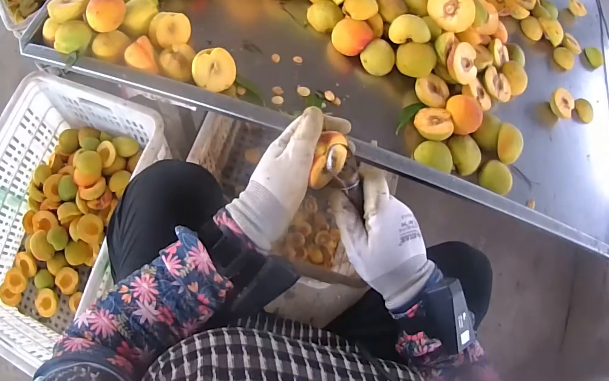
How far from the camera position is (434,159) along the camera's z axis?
0.52 m

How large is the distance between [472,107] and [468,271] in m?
0.25

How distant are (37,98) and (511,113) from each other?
0.96 m

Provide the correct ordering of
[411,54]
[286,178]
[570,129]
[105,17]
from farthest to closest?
[570,129], [411,54], [105,17], [286,178]

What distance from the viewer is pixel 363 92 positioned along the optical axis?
56.5cm

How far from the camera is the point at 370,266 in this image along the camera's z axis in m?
0.35

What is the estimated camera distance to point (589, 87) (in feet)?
2.28

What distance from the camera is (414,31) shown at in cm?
52.2

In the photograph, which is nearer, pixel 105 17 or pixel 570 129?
pixel 105 17

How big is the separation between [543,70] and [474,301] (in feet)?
1.82

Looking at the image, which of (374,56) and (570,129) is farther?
(570,129)

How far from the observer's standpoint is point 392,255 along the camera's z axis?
0.34 meters

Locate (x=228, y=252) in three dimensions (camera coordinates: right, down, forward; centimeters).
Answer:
(-6.7, 5.5, 32.4)

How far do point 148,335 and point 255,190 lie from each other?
16.6 centimetres

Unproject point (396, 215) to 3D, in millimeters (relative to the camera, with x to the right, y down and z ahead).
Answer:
(88, 24, 351)

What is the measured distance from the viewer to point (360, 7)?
0.54m

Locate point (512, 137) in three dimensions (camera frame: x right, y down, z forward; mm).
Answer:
(334, -83, 529)

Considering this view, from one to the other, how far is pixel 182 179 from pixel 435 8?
466 mm

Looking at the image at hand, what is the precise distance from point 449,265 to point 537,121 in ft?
1.28

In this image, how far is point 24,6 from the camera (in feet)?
2.24

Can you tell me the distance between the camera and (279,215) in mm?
337

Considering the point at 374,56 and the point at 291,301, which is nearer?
the point at 374,56

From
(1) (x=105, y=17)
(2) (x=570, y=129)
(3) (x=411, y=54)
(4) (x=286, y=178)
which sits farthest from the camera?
(2) (x=570, y=129)
